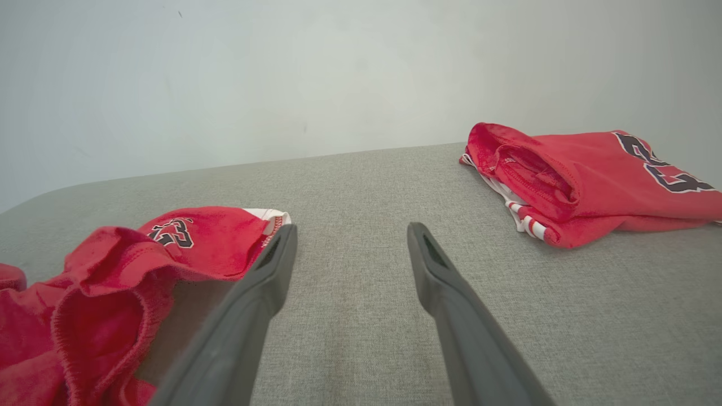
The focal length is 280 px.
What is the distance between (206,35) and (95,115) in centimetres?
34.8

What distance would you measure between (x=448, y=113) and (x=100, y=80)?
747mm

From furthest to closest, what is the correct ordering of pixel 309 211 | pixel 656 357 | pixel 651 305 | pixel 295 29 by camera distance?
pixel 295 29 > pixel 309 211 > pixel 651 305 > pixel 656 357

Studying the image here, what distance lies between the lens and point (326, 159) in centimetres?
42.7

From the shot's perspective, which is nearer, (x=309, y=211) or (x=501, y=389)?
(x=501, y=389)

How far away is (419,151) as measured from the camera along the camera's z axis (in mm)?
412

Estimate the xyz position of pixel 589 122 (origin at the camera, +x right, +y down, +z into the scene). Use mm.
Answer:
(481, -215, 562)

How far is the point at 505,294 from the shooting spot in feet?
0.62

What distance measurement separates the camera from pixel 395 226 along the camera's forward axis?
0.841ft

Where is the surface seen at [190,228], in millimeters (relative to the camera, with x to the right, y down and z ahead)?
(-144, 4, 230)

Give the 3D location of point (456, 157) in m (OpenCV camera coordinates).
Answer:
(0.130, -0.092, 0.374)

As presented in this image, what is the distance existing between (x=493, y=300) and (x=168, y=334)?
0.23 m

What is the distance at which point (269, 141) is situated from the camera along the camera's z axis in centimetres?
62.0

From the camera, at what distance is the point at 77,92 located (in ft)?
1.90

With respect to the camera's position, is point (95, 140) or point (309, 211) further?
point (95, 140)

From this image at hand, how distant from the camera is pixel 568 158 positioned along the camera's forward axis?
230mm

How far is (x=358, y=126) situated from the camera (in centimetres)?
59.3

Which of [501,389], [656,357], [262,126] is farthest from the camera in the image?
[262,126]

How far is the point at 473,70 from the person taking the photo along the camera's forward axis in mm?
523

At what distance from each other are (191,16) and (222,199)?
0.42m

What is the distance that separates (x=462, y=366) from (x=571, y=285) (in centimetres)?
17.8

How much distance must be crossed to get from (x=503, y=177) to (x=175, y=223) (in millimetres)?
302

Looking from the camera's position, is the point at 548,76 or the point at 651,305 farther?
the point at 548,76
